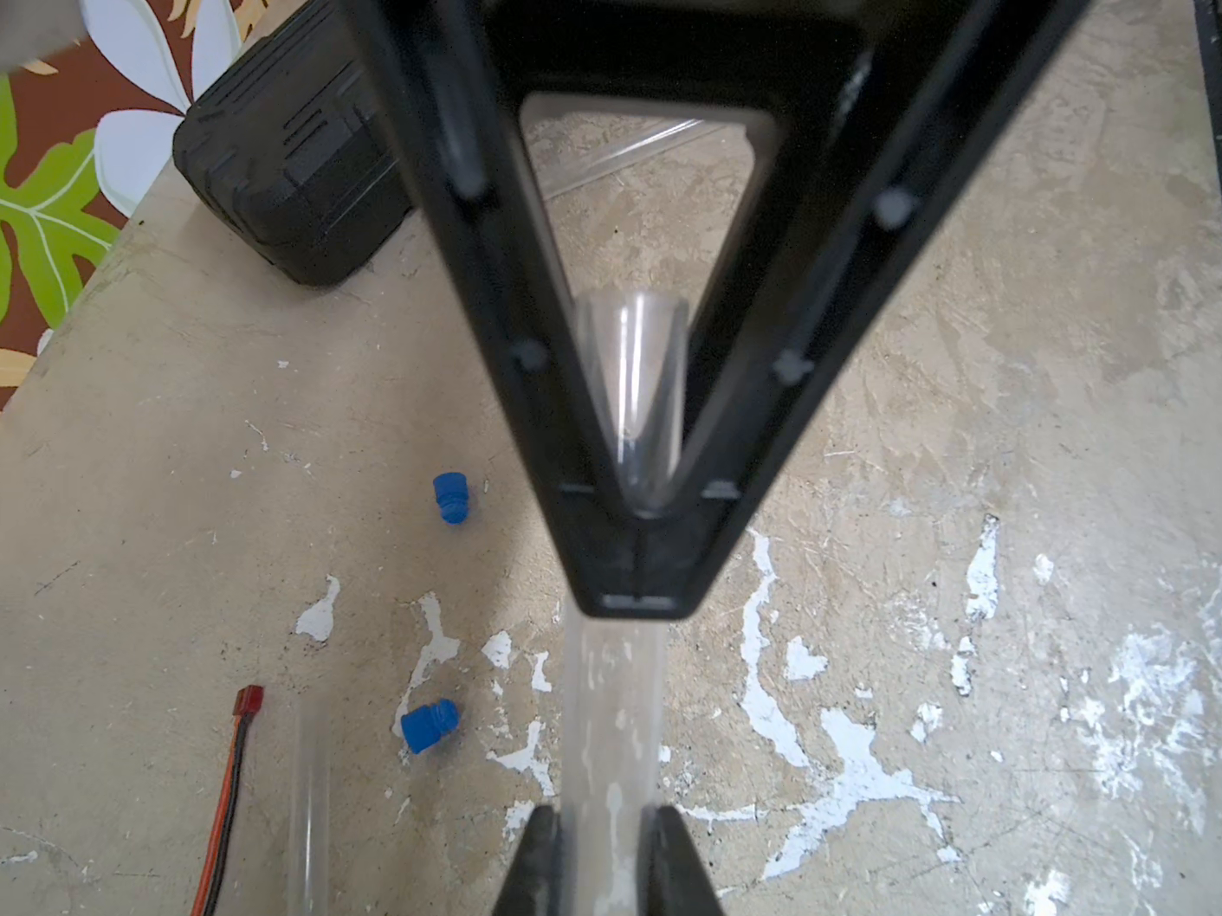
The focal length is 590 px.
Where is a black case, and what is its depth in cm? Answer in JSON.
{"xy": [280, 145], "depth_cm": 33.0}
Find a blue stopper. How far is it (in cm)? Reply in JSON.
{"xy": [429, 723], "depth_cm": 24.1}
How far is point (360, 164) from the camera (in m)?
0.339
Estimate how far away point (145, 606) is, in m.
0.314
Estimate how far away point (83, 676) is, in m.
0.306
